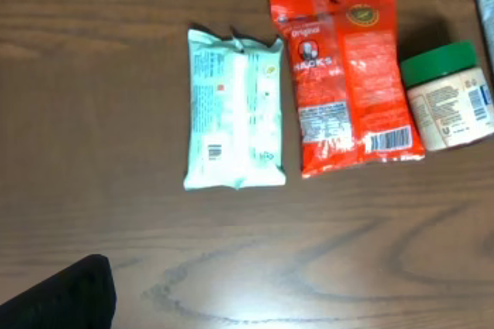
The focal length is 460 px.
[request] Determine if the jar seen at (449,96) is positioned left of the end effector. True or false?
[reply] false
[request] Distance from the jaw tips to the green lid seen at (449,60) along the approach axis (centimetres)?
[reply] about 28.7 centimetres
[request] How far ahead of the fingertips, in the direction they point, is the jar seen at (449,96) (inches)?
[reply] about 10.8 inches
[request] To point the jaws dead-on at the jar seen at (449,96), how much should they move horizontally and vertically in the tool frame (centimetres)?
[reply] right 11.9 centimetres, then down 7.6 centimetres
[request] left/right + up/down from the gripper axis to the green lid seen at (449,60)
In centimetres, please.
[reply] right 11.9 centimetres, then down 4.9 centimetres
